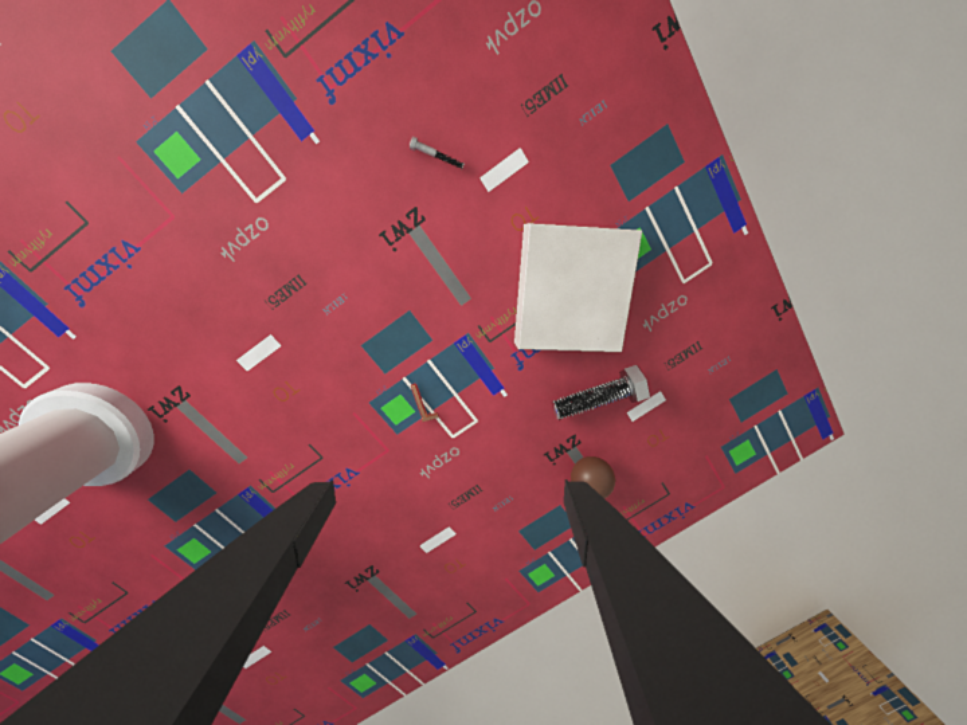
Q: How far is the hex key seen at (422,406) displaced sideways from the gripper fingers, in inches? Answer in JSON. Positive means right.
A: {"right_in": -1.8}
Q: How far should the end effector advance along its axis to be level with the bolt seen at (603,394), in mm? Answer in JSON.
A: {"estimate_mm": 232}
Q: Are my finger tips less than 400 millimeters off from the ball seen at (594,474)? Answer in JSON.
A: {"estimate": true}
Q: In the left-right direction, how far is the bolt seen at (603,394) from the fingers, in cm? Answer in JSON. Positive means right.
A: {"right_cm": 11.8}
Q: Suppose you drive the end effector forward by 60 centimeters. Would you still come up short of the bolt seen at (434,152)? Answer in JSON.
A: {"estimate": false}
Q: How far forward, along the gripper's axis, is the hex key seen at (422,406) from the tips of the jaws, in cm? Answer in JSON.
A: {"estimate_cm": 23.6}
